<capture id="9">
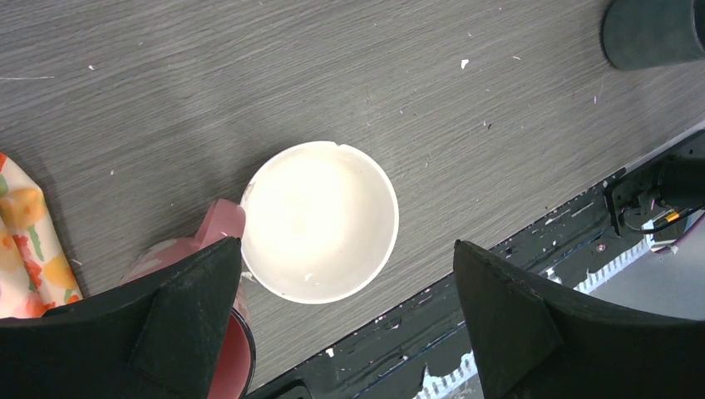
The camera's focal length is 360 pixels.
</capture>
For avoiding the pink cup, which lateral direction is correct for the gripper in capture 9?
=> right
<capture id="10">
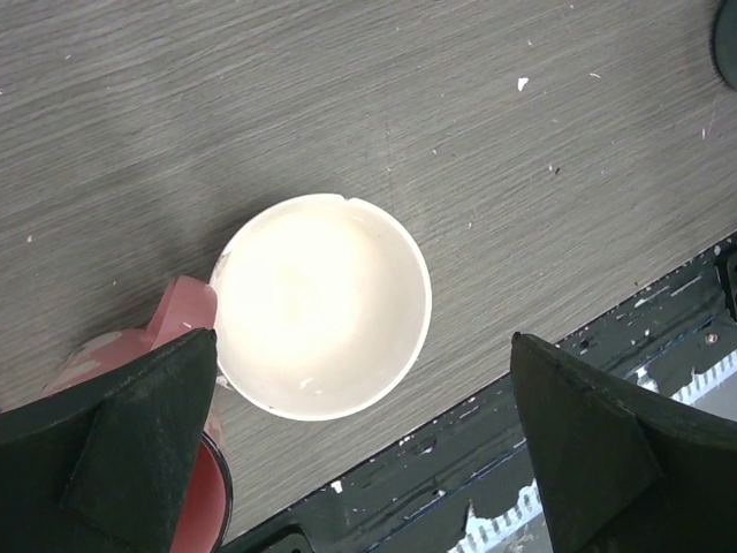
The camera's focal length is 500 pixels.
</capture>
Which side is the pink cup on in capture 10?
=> left
